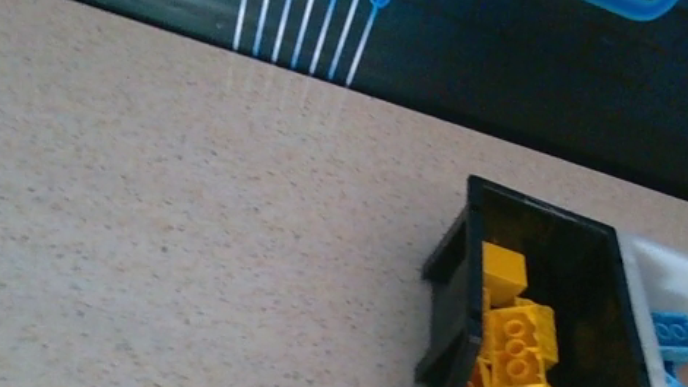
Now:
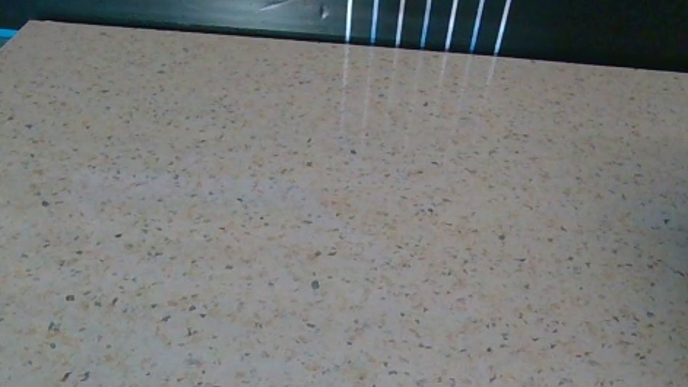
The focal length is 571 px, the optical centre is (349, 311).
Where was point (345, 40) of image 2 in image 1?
[233, 48]
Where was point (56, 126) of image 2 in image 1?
out of view
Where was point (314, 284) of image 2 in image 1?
[164, 248]
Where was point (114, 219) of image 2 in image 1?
[28, 176]
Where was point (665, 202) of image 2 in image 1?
[415, 230]
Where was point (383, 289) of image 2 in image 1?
[208, 260]
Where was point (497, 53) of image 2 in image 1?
[347, 85]
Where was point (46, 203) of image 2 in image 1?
out of view
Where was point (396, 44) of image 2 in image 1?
[272, 61]
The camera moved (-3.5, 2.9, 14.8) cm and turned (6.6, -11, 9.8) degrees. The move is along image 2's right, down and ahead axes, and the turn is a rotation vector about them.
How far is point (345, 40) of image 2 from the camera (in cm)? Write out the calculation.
In image 1: (233, 48)
Lens distortion: small
Without the rotation = (233, 48) rotated by (-6.6, 11, -9.8) degrees = (312, 142)
Disparity in y = 142 - 40 = 102 px
Pixels from centre = 142 - 311 = -169 px
Depth = (focal length * move down - pixels from centre * move ahead) / disparity = (571 * 2.9 - (-169) * 14.8) / 102 = (1655.9 - (-2501.2)) / 102 = 4157.1 / 102 = 40.8 cm
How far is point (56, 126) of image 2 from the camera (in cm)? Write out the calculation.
In image 1: out of view, so can't triangulate
Estimated depth ≈ 31.2 cm
